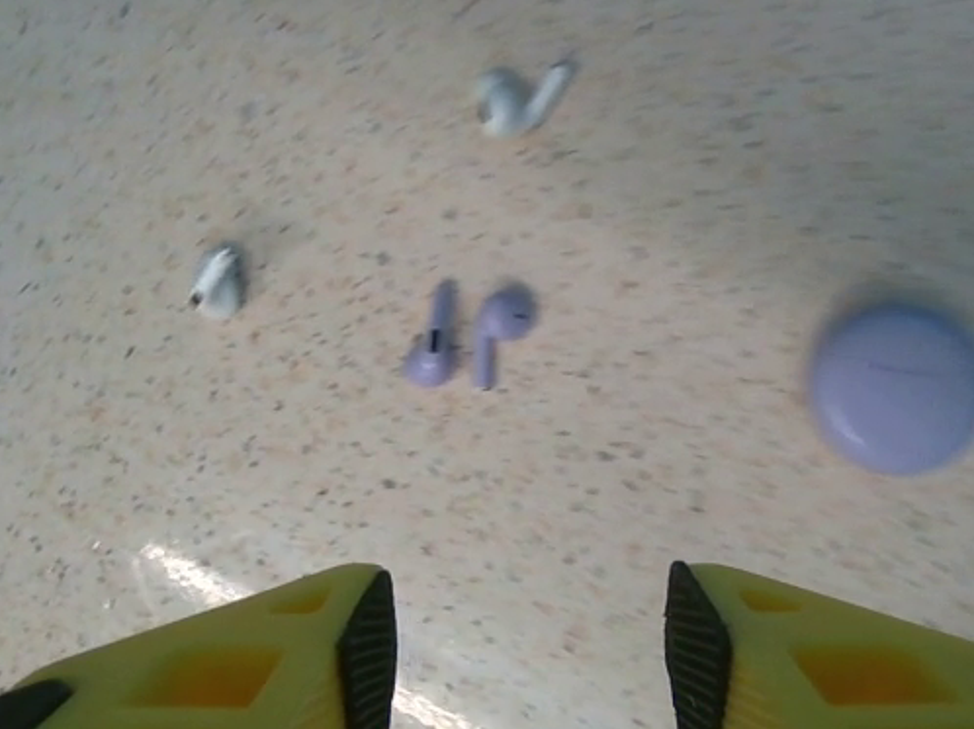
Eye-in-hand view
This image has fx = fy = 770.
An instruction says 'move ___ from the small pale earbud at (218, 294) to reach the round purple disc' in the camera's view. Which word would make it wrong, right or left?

left

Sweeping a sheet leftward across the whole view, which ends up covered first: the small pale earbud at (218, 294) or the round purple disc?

the round purple disc

